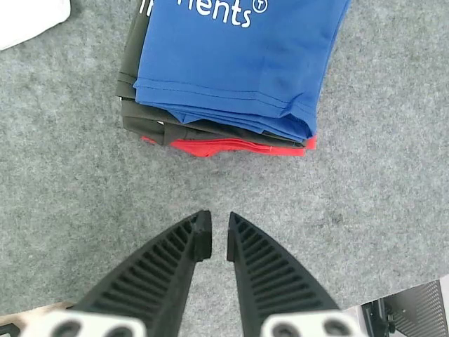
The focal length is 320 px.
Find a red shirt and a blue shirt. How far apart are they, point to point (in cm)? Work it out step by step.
Red shirt: pixel (231, 147), depth ≈ 27.3 cm
Blue shirt: pixel (238, 57), depth ≈ 24.0 cm
Difference in the image plane ≈ 6.6 cm
Depth difference = 27.3 − 24.0 = 3.3 cm
Total distance = √(difference in the image plane² + depth difference²) = √(6.6² + 3.3²) = 7.4 cm
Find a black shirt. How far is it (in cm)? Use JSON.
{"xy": [141, 116], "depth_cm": 24.1}
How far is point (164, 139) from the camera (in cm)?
24.8
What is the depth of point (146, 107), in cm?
24.0
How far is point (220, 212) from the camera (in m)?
0.30
